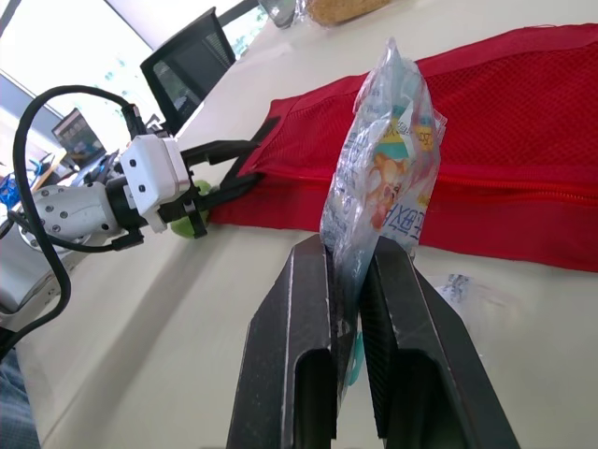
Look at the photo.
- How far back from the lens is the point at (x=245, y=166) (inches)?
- about 15.5 inches
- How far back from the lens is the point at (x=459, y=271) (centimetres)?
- about 19.9 centimetres
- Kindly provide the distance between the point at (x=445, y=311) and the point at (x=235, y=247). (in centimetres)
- about 29.1 centimetres
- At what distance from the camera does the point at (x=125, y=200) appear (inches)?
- about 12.6 inches
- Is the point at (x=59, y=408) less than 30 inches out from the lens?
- yes
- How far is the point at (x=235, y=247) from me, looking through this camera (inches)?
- about 13.5 inches
